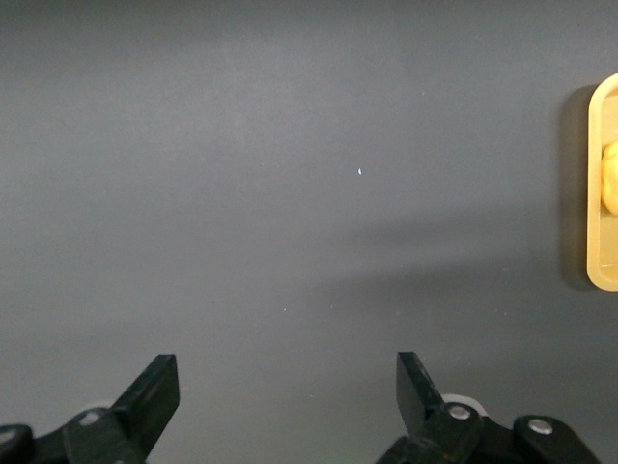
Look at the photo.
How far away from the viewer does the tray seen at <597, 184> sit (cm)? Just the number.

44.8

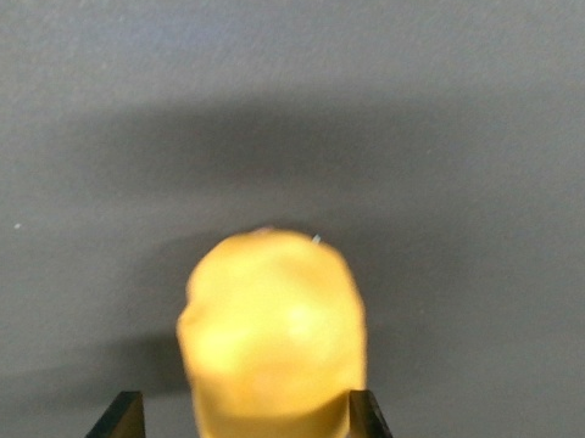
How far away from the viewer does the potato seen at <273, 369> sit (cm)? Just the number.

13.3

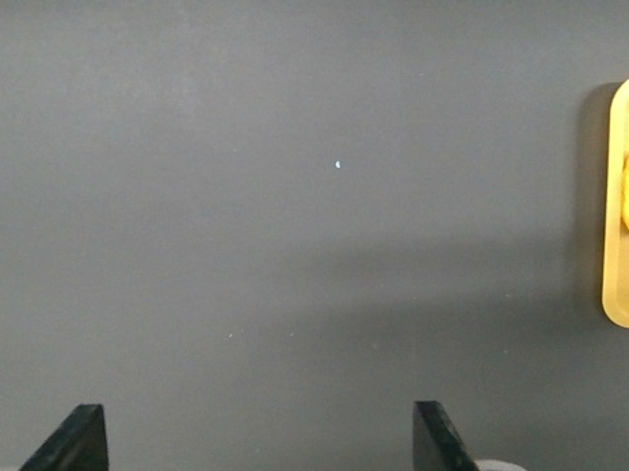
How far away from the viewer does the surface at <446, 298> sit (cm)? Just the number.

58.1

